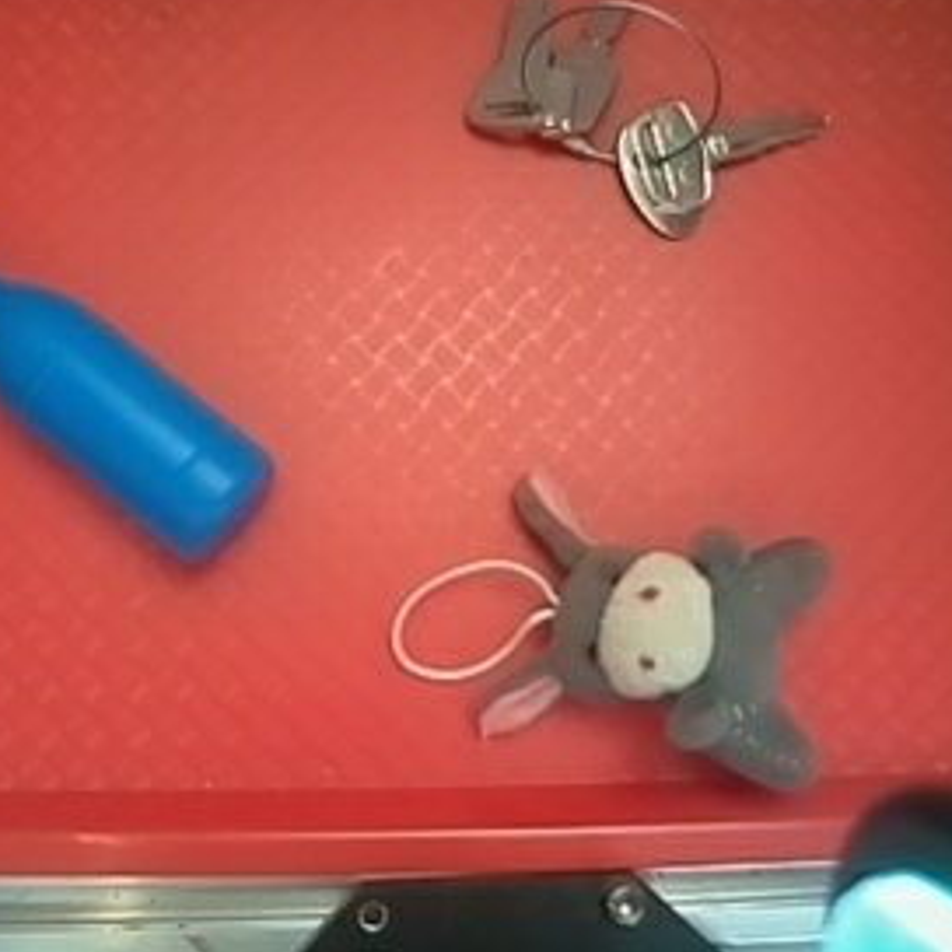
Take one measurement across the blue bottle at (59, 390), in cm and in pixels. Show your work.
Actual span ≈ 3.0 cm
Edge pixels: (29, 426), (111, 331)
Apparent span = √((111 - 29)² + (426 - 331)²) = 125 px
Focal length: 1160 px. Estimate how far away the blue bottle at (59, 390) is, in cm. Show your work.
Depth = focal length · actual span / apparent span = 1160 · 3.0 / 125 = 27.8 cm
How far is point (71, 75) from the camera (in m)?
0.294
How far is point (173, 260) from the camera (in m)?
0.288
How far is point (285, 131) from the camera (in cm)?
29.2
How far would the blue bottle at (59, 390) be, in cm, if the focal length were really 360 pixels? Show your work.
Depth = focal length · actual span / apparent span = 360 · 3.0 / 125 = 8.6 cm
